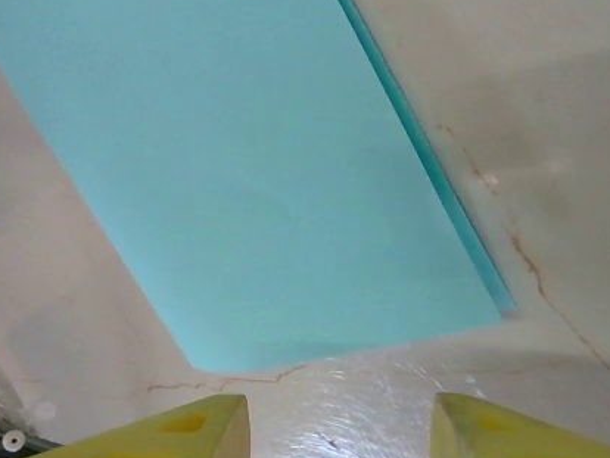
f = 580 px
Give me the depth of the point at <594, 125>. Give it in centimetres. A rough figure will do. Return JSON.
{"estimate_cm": 8}
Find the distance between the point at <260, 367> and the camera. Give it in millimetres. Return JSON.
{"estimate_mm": 171}
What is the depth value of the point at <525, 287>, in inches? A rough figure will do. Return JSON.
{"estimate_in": 4}
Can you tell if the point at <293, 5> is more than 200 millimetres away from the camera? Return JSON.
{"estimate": false}
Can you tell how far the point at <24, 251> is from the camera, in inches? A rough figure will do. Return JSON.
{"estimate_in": 9}
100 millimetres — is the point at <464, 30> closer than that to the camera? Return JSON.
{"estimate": true}
